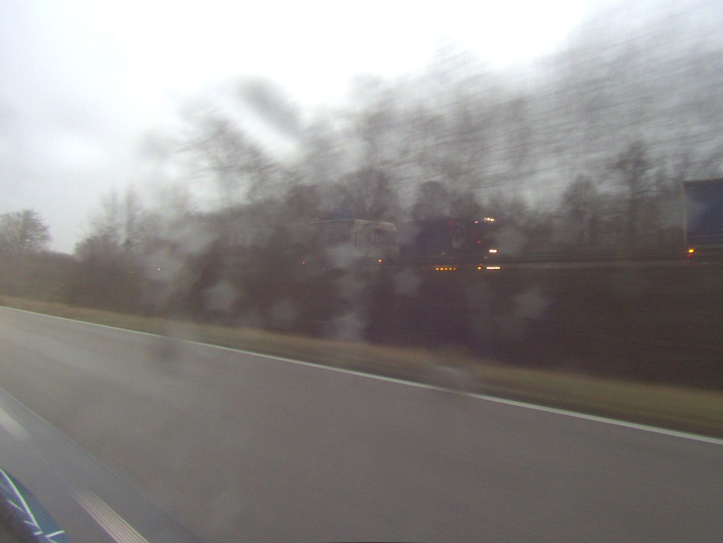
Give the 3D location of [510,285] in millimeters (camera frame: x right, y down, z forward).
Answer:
(3572, 335, 10687)

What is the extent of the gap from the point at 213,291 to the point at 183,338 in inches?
342

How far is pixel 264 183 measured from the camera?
1659cm

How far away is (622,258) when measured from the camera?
856 centimetres

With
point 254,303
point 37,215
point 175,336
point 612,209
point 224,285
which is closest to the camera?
point 612,209

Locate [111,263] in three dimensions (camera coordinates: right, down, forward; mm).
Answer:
(-15454, -466, 28456)

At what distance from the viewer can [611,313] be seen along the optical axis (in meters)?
8.84

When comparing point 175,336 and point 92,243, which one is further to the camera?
point 92,243

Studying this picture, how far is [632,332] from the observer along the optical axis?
836cm

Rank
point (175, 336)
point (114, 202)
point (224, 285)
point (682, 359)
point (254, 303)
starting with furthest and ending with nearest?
point (114, 202)
point (224, 285)
point (254, 303)
point (175, 336)
point (682, 359)

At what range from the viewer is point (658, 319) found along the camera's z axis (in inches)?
366

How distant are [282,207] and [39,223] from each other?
207 ft

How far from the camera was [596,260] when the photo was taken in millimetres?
9535

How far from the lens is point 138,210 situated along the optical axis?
2933 centimetres

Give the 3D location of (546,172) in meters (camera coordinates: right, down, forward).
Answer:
(4.77, -2.46, 11.40)

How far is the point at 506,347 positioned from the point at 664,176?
15.2 ft

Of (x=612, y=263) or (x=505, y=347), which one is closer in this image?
(x=612, y=263)

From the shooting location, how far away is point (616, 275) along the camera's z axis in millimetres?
8450

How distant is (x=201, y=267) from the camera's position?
63.7 feet

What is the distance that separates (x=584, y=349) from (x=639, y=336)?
1.36 m

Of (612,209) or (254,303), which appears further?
(254,303)

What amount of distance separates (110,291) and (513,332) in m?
25.5

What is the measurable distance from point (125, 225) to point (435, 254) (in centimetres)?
2438
